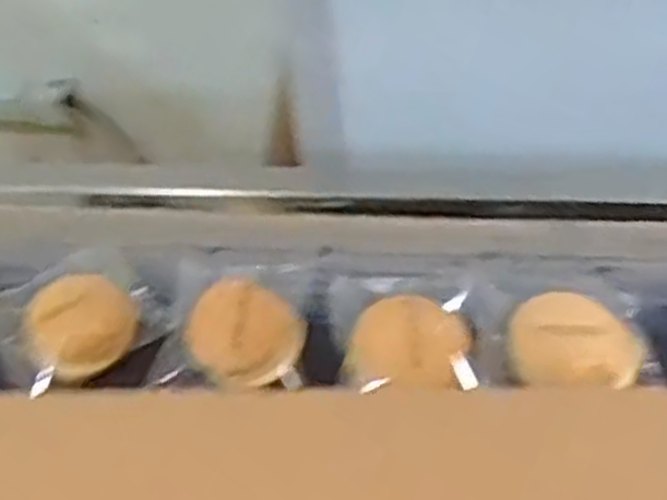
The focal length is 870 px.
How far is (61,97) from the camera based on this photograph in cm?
188.2

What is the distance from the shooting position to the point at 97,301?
75.7cm

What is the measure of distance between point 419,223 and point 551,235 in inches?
5.00

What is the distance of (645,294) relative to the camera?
0.777m

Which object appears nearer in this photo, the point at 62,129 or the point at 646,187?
the point at 646,187

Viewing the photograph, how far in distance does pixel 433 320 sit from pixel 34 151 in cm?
150.6

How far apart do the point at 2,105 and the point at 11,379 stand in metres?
1.345

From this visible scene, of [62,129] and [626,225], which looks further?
[62,129]

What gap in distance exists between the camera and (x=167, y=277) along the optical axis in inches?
32.44

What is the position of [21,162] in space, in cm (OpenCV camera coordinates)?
(-73.7, -20.7, 202.1)

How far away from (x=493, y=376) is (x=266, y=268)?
0.242 m

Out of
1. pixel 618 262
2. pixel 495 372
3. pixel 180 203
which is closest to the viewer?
pixel 495 372

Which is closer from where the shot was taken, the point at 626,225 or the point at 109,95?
the point at 626,225

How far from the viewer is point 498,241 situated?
849mm

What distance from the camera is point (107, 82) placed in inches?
78.13

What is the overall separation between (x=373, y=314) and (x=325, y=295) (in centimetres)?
7.8

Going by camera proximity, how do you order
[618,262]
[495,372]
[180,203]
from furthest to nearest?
[180,203], [618,262], [495,372]

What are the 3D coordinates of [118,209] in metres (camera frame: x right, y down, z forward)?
(-0.230, -0.044, 0.918)

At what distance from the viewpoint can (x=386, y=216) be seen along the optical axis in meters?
0.875

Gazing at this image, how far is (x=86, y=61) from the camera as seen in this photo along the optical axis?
1954mm

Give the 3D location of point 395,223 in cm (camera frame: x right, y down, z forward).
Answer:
(6.2, -2.7, 87.1)

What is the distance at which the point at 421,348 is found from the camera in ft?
2.388

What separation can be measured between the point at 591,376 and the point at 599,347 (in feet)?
0.081
